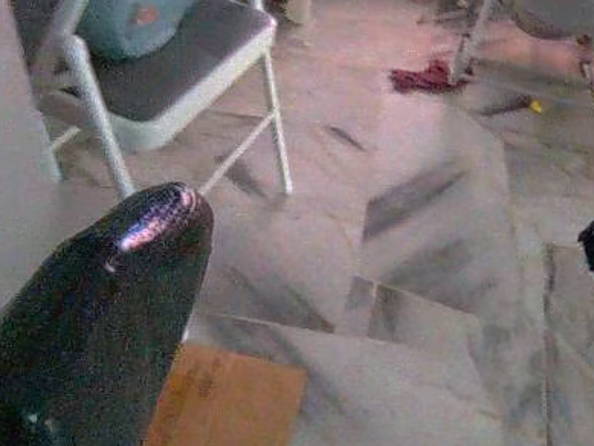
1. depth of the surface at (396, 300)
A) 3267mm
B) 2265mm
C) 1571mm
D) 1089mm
D
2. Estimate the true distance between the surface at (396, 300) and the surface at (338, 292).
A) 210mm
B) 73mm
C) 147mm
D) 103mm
D
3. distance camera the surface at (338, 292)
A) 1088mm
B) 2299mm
A
